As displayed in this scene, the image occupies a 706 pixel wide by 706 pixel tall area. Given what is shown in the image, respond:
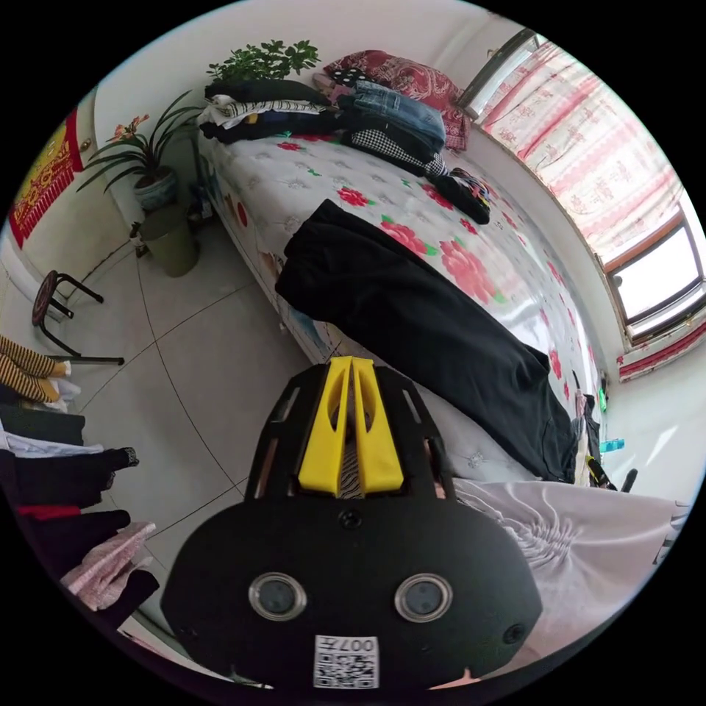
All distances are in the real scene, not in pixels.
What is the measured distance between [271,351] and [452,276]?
983 millimetres

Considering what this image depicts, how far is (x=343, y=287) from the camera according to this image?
32.9 centimetres

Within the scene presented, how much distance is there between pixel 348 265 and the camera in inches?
13.12

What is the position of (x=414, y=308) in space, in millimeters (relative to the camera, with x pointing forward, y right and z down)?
(349, 102, -87)

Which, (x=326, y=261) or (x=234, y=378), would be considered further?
(x=234, y=378)

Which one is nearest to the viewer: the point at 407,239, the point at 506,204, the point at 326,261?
the point at 326,261

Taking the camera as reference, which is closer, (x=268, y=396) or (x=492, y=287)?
(x=492, y=287)

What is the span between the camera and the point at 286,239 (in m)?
0.371

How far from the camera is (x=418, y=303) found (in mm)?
355

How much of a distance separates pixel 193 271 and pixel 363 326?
4.542 ft

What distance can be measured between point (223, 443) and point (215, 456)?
3.30 inches

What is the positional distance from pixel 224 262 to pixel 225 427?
103.7cm

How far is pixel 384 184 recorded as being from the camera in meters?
0.502

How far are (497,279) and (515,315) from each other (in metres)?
0.134

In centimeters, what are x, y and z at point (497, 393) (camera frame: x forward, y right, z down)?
(36.8, 29.5, 7.3)

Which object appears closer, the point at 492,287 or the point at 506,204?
the point at 492,287

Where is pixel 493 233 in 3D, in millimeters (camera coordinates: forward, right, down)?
(711, 625, -563)

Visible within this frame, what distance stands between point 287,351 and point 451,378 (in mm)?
976

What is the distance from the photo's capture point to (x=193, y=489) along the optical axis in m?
0.751

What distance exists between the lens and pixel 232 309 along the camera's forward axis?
3.524ft

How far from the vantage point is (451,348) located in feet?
1.156

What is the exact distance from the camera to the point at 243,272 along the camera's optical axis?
3.773ft

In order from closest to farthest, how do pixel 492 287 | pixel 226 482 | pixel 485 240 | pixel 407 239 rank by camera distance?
pixel 407 239, pixel 492 287, pixel 485 240, pixel 226 482
